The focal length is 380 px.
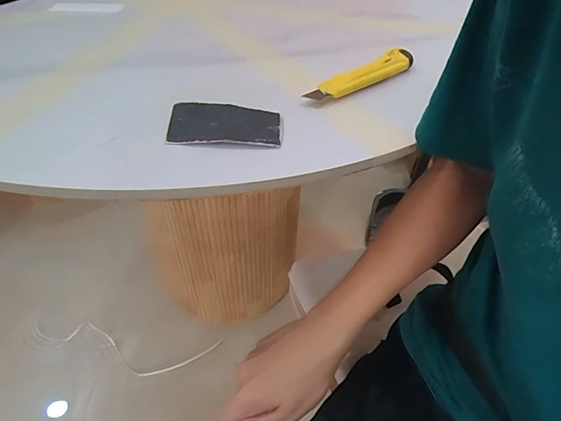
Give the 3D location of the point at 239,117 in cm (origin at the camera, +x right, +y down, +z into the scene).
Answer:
(-3.8, -8.5, 34.5)

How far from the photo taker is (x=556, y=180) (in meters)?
0.206

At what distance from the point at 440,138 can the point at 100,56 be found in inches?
15.47

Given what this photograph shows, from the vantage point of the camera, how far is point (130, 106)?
1.575 ft

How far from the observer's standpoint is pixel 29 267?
115.6 centimetres

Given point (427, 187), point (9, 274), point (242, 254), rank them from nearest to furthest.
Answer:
point (427, 187) < point (242, 254) < point (9, 274)

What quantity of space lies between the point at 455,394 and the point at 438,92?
10.45 inches

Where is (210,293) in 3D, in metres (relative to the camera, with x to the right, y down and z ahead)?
(-0.168, 0.199, 0.904)

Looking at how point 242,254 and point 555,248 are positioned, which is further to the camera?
point 242,254

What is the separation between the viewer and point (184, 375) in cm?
91.4

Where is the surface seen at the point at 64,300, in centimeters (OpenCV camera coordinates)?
(-73.4, 30.7, 128.3)

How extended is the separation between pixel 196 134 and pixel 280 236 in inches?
22.20

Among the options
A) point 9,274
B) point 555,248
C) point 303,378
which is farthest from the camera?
point 9,274

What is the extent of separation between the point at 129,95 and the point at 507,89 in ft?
1.328

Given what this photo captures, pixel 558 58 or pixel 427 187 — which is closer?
pixel 558 58

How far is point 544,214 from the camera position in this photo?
0.217m

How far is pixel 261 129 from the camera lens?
0.342 meters

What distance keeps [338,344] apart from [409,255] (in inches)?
4.02

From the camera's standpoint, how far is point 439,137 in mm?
313

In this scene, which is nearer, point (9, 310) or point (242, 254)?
point (242, 254)

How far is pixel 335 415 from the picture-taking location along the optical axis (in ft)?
1.198

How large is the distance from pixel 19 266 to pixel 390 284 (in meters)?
1.207

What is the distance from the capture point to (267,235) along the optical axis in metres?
0.846
